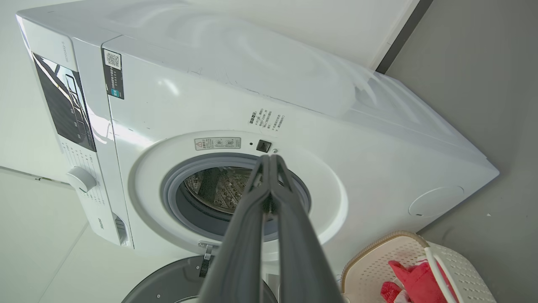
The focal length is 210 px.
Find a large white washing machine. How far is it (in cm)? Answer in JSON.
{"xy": [185, 93], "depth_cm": 28.2}
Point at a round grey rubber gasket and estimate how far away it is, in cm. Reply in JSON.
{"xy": [206, 221], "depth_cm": 59.0}
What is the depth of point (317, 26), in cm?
75.4
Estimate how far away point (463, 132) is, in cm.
49.1
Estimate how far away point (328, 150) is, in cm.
34.1
